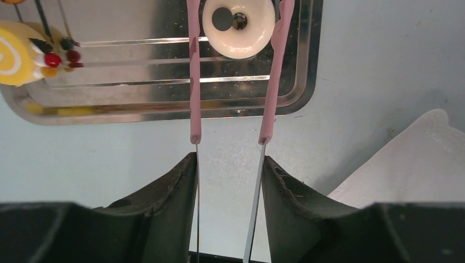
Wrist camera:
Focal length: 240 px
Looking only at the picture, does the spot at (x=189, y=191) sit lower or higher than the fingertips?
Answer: Lower.
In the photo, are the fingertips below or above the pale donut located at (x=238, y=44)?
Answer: Below.
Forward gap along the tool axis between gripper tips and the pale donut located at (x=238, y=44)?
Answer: 13.1 cm.
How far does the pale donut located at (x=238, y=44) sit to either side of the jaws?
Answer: Right by 0.7 cm.
